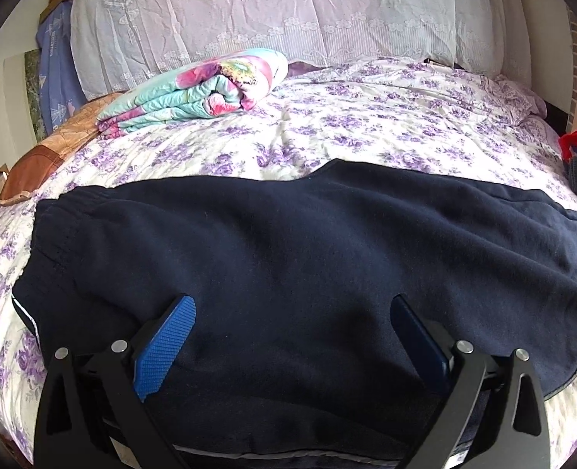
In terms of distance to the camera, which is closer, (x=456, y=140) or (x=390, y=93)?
(x=456, y=140)

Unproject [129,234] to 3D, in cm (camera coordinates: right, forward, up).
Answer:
(-9.1, 11.4, 0.0)

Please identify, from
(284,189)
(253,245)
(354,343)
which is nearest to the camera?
(354,343)

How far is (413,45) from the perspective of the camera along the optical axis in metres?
0.49

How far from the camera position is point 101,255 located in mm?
106

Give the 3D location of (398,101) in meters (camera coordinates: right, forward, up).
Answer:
(0.284, 0.496, 0.343)

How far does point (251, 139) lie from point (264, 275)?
22.2cm

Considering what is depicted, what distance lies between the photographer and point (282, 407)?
8.1 centimetres

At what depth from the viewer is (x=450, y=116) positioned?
16.68 inches

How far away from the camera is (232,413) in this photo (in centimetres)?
7.7

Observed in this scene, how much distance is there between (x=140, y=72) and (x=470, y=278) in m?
1.08

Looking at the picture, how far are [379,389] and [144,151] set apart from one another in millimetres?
405

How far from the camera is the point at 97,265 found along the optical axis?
10.3 centimetres

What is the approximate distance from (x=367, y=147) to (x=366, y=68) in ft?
1.56

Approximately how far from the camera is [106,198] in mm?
138

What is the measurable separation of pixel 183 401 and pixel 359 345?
0.09m

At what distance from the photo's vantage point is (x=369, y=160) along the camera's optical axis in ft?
0.82

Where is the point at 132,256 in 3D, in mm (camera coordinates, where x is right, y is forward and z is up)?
(-84, 108, -12)

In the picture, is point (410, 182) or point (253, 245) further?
point (410, 182)

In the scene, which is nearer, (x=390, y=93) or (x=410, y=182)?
(x=410, y=182)

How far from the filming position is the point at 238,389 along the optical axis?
0.283 feet

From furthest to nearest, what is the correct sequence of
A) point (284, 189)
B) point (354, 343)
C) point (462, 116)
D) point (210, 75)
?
point (462, 116)
point (210, 75)
point (284, 189)
point (354, 343)

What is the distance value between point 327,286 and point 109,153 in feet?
1.43
